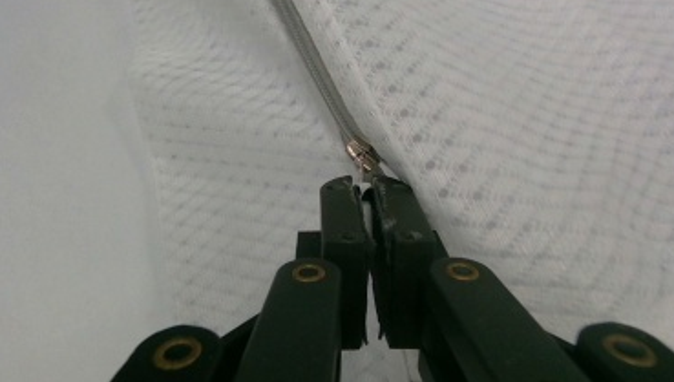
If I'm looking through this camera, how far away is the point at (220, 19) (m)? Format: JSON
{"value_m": 0.168}
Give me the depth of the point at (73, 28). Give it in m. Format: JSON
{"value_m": 0.193}
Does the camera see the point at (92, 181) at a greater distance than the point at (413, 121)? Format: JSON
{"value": true}
